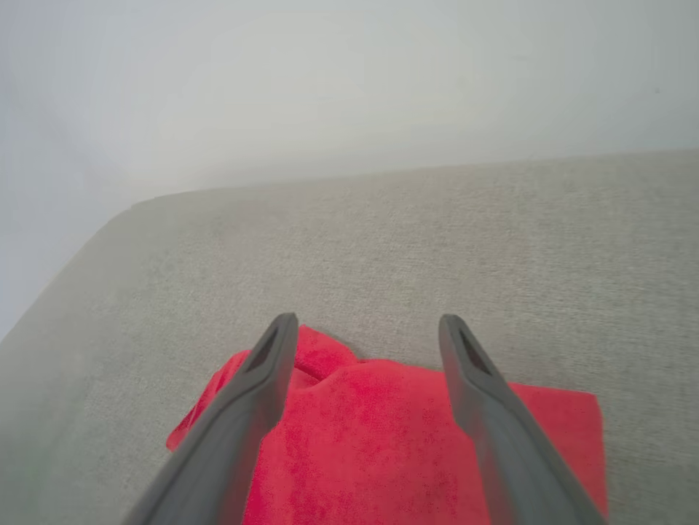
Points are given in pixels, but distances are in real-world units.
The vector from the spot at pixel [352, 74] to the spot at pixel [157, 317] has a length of 40.6 cm.
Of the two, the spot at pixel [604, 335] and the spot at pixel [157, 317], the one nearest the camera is the spot at pixel [604, 335].
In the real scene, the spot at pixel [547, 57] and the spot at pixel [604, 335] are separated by 36.3 cm, point to point.
